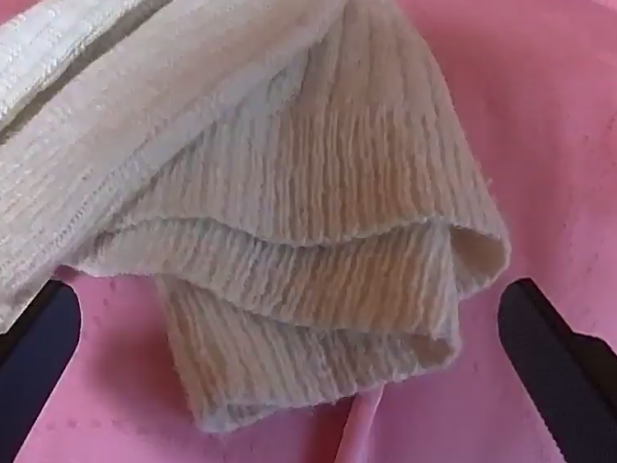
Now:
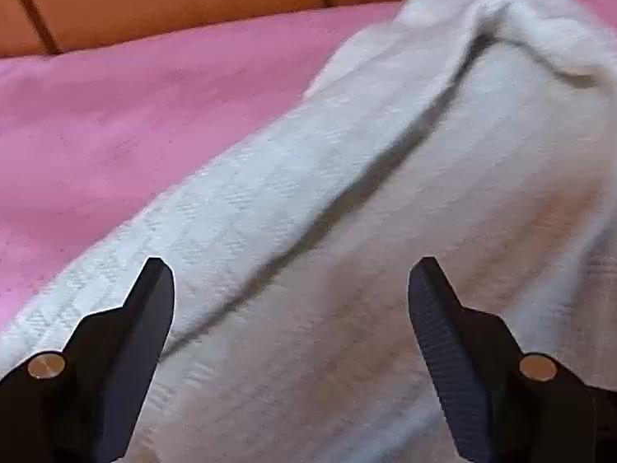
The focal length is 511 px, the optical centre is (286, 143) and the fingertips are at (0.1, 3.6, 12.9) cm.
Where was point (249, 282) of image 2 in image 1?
[19, 109]
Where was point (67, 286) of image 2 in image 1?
out of view
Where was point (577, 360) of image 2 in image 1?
[298, 135]
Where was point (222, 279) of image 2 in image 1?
out of view
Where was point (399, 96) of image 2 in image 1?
out of view
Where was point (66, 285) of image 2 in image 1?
out of view
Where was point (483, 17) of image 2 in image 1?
out of view
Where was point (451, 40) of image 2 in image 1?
out of view
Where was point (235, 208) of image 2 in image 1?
[10, 57]
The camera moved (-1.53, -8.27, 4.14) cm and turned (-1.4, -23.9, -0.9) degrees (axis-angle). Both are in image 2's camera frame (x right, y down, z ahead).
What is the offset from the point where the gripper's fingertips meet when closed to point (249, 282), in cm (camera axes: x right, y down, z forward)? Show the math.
In image 1: (19, 109)
Lens distortion: significant, but it mostly cancels in the depth
With the camera's turn undone = (19, 109) rotated by (1.4, 23.9, 0.9) degrees = (253, 99)
Disparity in y = 99 - 282 = -183 px
Pixels from centre = 99 - 143 = -44 px
Depth = (focal length × move down - pixels from centre × move ahead) / disparity = (511 × (-8.27) - (-44) × 4.14) / (-183) = (-4225.97 - (-182.16)) / (-183) = -4043.81 / (-183) = 22.1 cm
Right of the camera = (x - centre x) × depth / focal length = (249 - 286) × 22.1 / 511 = -1.6 cm
Down from the camera = (y - centre y) × depth / focal length = (282 - 143) × 22.1 / 511 = 6.0 cm
From the fingertips = (right, down, depth) - fingertips = (-1.6, 6.0, 22.1) - (0.1, 3.6, 12.9) = (-1.7, 2.4, 9.2) cm
Would the fingertips close on that exact spot? no
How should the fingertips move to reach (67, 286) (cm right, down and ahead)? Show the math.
In image 1: out of view, so can't triangulate
Estimated depth ≈ 23.6 cm
Right of the camera ≈ -11.2 cm
Down from the camera ≈ 7.3 cm
From the fingertips = (right, down, depth) - fingertips = (-11.2, 7.3, 23.6) - (0.1, 3.6, 12.9) = (-11.3, 3.7, 10.7) cm
Would the fingertips close on that exact spot? no
